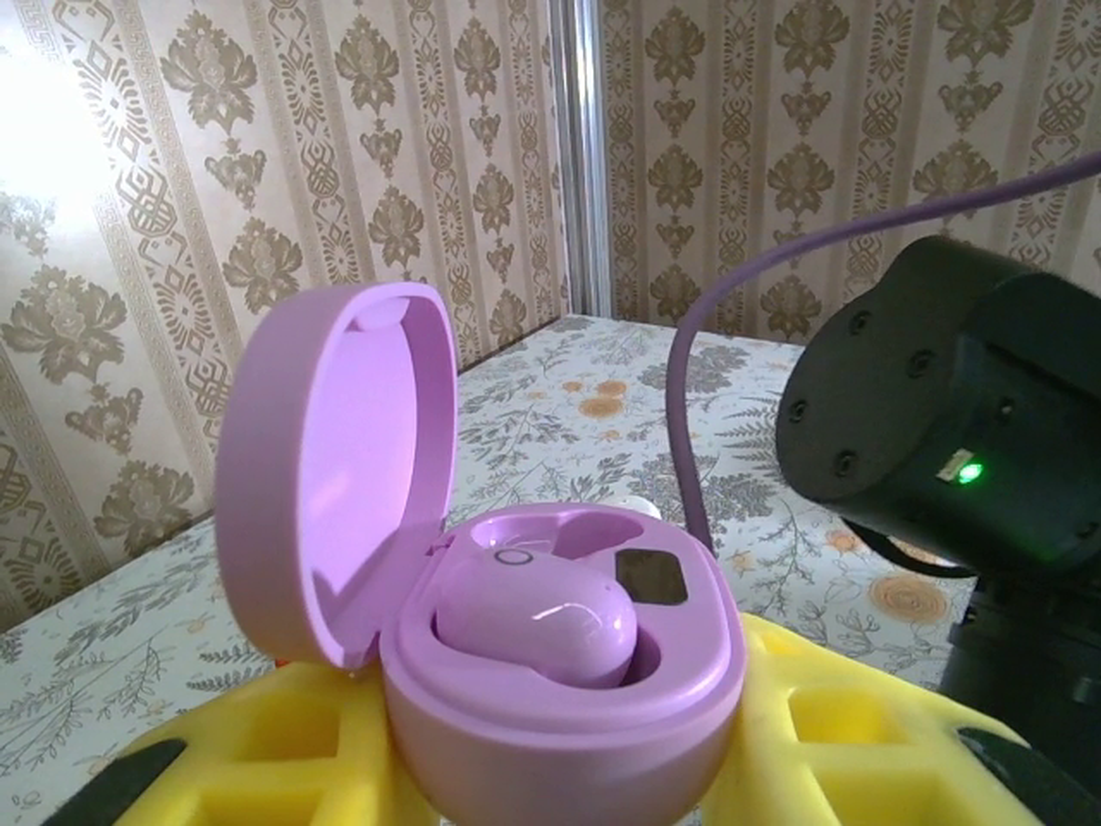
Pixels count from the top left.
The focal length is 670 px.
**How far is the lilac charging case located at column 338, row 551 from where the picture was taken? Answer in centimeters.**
The lilac charging case located at column 338, row 551 sits about 8.1 centimeters away.

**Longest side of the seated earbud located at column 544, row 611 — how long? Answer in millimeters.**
It's 21 millimeters long.

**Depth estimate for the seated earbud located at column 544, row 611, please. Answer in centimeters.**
That's 6.5 centimeters.

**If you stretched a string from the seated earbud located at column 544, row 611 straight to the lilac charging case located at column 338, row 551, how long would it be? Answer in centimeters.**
Somewhere around 3.0 centimeters.

